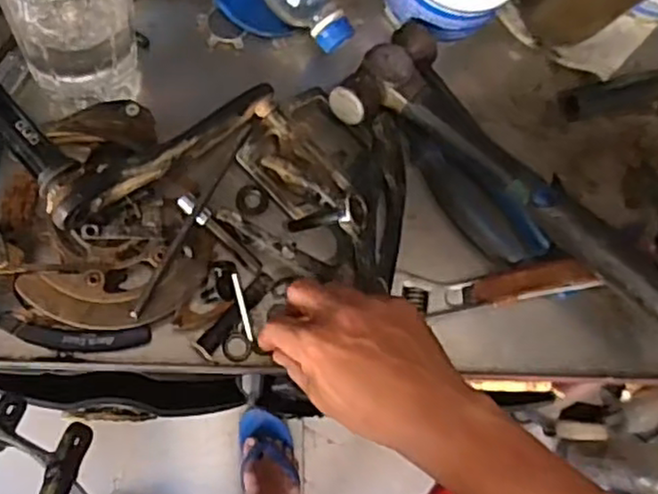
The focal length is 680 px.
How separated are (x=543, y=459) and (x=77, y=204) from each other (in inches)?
13.11

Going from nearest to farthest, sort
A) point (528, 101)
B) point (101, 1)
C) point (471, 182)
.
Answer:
point (101, 1), point (471, 182), point (528, 101)

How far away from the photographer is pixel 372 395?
423 mm

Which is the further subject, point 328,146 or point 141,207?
point 328,146

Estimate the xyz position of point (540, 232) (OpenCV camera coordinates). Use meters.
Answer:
(0.158, -0.012, 0.575)

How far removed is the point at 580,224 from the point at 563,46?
0.187 meters

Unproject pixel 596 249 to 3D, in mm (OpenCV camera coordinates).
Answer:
(190, 1, 552)

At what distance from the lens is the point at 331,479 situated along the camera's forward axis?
1.323m

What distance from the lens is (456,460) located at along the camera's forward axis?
16.32 inches

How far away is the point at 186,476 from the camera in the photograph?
4.151ft

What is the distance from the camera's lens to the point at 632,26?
66.3 centimetres

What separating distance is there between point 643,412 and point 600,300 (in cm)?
47.9

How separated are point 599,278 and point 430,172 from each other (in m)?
0.147

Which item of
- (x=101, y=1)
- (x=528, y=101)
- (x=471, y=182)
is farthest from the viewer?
(x=528, y=101)

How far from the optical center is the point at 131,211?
515mm

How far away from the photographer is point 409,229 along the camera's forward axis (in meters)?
0.585

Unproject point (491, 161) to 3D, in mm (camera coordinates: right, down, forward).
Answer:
(121, -68, 564)

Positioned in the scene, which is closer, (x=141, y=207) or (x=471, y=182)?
(x=141, y=207)

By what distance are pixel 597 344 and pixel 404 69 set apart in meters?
0.268

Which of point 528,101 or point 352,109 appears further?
point 528,101

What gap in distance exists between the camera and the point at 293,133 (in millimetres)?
559

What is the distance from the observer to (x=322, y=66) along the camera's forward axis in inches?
24.62

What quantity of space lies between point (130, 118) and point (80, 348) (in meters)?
0.190
